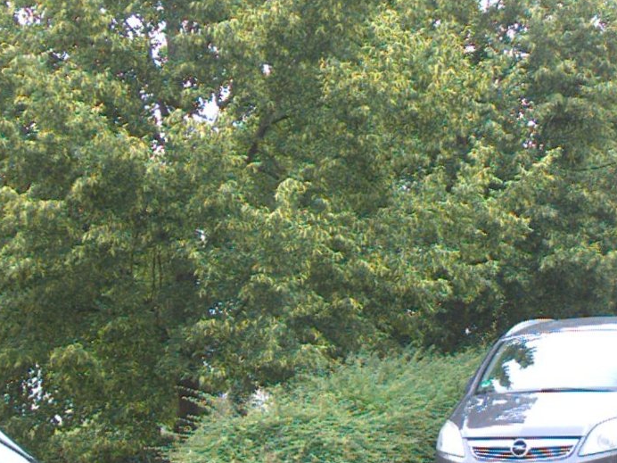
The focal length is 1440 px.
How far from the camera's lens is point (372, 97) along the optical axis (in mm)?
15074

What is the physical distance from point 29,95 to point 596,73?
39.7ft

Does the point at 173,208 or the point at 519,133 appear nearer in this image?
the point at 173,208

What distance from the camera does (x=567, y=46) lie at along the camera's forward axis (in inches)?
976

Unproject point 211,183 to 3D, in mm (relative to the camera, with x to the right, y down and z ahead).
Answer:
(-965, -457, 14309)

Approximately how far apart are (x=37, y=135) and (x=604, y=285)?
37.8 ft

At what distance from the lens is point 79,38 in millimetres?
15315

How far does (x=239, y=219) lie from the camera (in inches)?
582

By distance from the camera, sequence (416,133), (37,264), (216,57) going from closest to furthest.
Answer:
(37,264) → (416,133) → (216,57)

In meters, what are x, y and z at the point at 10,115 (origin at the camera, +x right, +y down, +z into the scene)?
(-3.07, -1.13, 14.82)

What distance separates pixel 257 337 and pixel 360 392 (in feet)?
5.44

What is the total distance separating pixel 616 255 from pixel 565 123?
8.32 ft

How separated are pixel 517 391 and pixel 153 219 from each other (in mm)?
4600

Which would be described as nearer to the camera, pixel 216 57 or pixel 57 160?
pixel 57 160

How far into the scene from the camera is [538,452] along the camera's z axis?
10773mm

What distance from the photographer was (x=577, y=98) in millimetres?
23485

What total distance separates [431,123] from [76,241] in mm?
4102

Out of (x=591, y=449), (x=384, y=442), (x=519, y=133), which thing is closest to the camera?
(x=591, y=449)

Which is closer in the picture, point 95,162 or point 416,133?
point 95,162

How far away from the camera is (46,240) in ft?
46.6

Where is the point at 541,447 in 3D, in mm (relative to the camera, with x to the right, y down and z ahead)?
(1790, 1581, 11056)

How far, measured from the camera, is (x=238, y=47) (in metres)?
14.9

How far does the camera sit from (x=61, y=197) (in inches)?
646
